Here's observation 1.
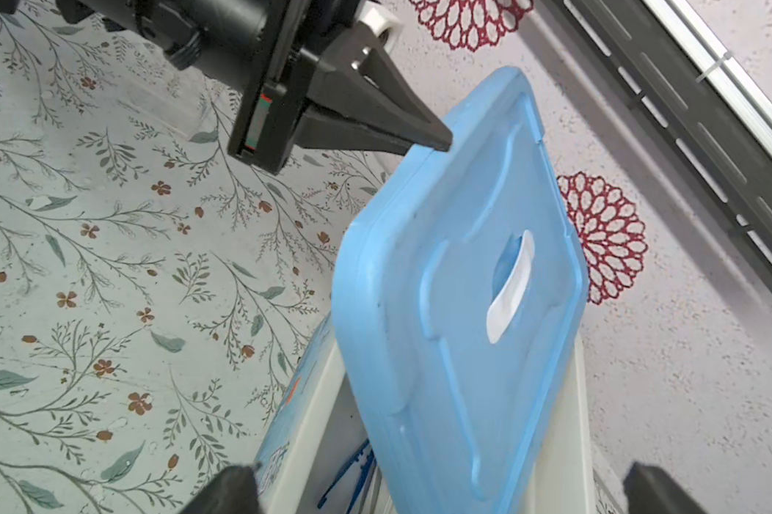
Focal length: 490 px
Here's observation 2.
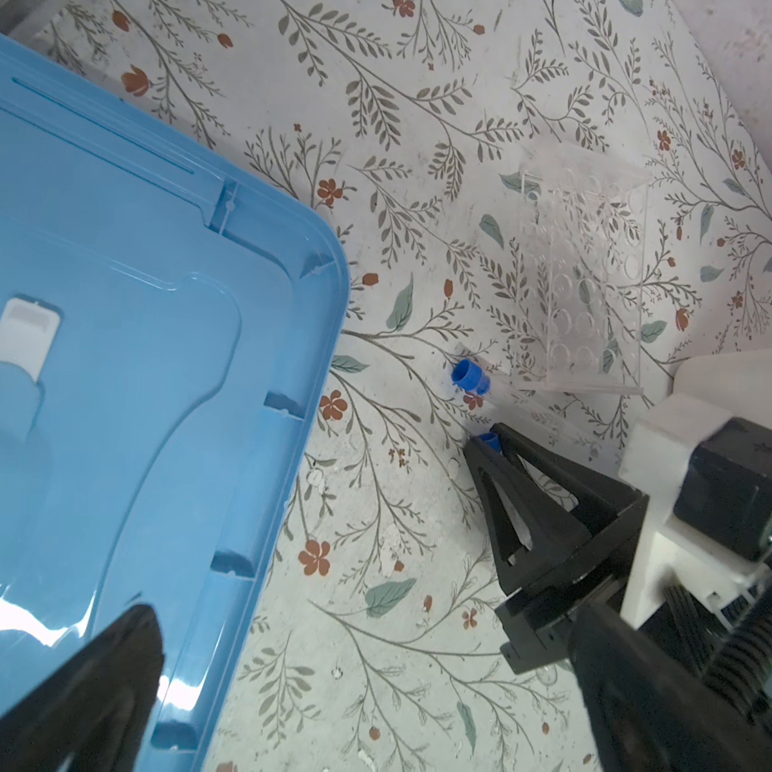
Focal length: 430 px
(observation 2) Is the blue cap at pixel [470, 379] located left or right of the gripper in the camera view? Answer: Right.
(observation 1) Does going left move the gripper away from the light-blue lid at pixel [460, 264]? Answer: Yes.
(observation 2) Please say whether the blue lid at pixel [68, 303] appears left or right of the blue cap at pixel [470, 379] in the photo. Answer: Left.
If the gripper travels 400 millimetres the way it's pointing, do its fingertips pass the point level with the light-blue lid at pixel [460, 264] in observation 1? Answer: Yes.
